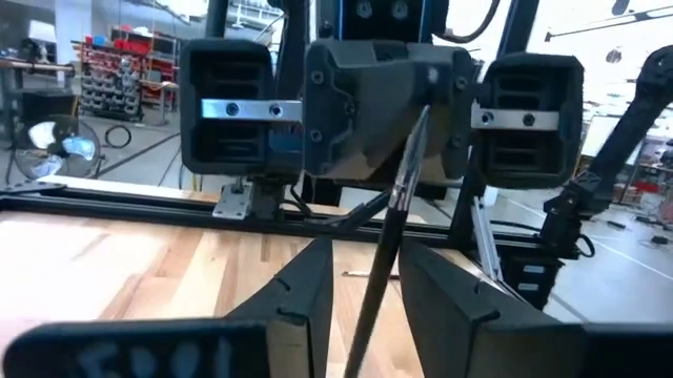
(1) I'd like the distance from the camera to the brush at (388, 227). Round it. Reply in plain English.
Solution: Maybe 11cm.
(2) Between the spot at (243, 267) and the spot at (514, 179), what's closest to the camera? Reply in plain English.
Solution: Should be the spot at (514, 179).
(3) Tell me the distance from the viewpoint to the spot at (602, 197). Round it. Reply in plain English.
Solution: The depth is 65cm.
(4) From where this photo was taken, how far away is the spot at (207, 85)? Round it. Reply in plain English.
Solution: Looks like 16cm.
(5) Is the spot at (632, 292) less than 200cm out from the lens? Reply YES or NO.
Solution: NO
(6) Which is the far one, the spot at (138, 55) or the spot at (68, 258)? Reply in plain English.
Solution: The spot at (138, 55) sits farther back.
